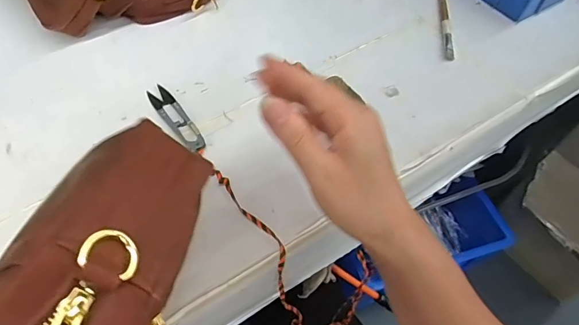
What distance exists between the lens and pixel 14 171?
0.393 meters

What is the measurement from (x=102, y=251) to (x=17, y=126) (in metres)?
0.330

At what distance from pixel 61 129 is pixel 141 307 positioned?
0.999 ft

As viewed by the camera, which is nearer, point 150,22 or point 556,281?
point 150,22

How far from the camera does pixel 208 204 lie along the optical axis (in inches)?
15.14

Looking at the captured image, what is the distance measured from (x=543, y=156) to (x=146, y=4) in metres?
0.827

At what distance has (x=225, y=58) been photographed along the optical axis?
49.5cm

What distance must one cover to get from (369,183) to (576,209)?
835 mm

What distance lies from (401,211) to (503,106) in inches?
9.55

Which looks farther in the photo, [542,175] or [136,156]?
[542,175]

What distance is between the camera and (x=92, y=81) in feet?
1.527

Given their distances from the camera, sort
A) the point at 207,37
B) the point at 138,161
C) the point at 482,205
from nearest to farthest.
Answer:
the point at 138,161, the point at 207,37, the point at 482,205

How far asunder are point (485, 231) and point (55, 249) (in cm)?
105.2

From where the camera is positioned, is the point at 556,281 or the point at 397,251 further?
the point at 556,281

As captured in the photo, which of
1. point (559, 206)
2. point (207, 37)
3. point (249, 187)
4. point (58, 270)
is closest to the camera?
point (58, 270)

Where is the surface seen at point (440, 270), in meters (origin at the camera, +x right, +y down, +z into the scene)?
(0.097, 0.070, 0.295)

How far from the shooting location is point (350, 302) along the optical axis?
21.56 inches

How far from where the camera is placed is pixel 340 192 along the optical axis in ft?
0.883

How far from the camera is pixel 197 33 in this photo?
1.710 feet

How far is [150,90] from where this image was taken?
1.518 feet

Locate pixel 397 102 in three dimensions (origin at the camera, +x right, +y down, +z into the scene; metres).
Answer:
(0.112, -0.062, 0.464)

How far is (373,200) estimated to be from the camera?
26.4cm

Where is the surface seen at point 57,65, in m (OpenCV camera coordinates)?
(-0.261, -0.109, 0.476)
